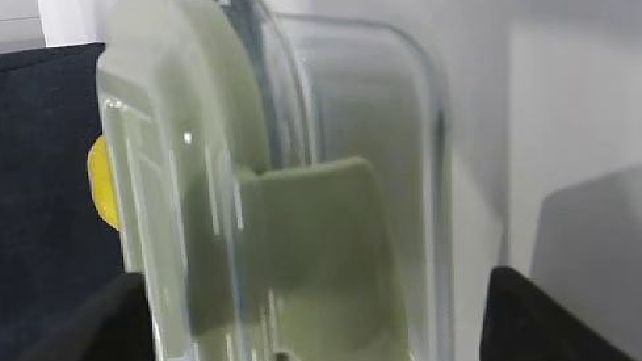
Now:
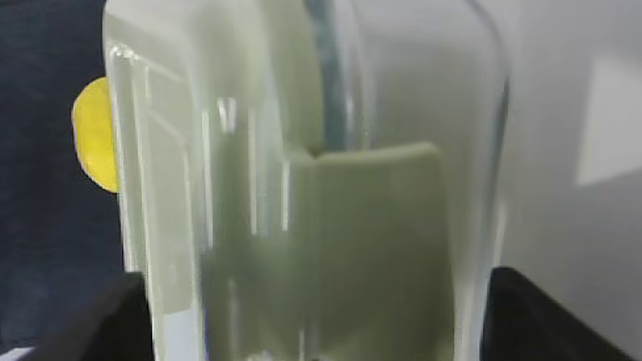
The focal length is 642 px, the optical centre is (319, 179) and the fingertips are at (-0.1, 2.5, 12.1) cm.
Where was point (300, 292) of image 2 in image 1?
[258, 296]
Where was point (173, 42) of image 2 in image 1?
[145, 90]
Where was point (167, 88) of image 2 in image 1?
[147, 127]
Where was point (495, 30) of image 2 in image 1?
[427, 60]
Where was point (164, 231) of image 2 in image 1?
[159, 262]
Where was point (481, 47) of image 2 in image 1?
[413, 76]
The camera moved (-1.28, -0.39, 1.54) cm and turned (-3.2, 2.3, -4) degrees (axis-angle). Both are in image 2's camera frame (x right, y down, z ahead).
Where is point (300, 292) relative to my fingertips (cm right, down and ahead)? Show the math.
Match in image 1: (258, 296)
Lens distortion: small
Corrected for the turn = (258, 296) rotated by (3.2, -2.3, 4) degrees = (226, 254)
Disparity in x = 226 - 300 = -74 px
Pixels from centre = 226 - 319 = -93 px
Depth = (focal length × move right - pixels from centre × move ahead) / disparity = (642 × (-1.28) - (-93) × 1.54) / (-74) = (-821.76 - (-143.22)) / (-74) = -678.54 / (-74) = 9.2 cm
Right of the camera = (x - centre x) × depth / focal length = (300 - 319) × 9.2 / 642 = -0.3 cm
Down from the camera = (y - centre y) × depth / focal length = (292 - 179) × 9.2 / 642 = 1.6 cm
From the fingertips = (right, down, depth) - fingertips = (-0.3, 1.6, 9.2) - (-0.1, 2.5, 12.1) = (-0.2, -0.9, -2.9) cm
Between the fingers? no
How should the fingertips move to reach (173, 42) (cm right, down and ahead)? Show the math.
Match in image 1: (145, 90)
Lens distortion: small
Corrected for the turn = (145, 90) rotated by (3.2, -2.3, 4) degrees = (123, 39)
Disparity in x = 123 - 173 = -50 px
Pixels from centre = 123 - 319 = -196 px
Depth = (focal length × move right - pixels from centre × move ahead) / disparity = (642 × (-1.28) - (-196) × 1.54) / (-50) = (-821.76 - (-301.84)) / (-50) = -519.92 / (-50) = 10.4 cm
Right of the camera = (x - centre x) × depth / focal length = (173 - 319) × 10.4 / 642 = -2.4 cm
Down from the camera = (y - centre y) × depth / focal length = (42 - 179) × 10.4 / 642 = -2.2 cm
From the fingertips = (right, down, depth) - fingertips = (-2.4, -2.2, 10.4) - (-0.1, 2.5, 12.1) = (-2.3, -4.7, -1.7) cm
Between the fingers? no
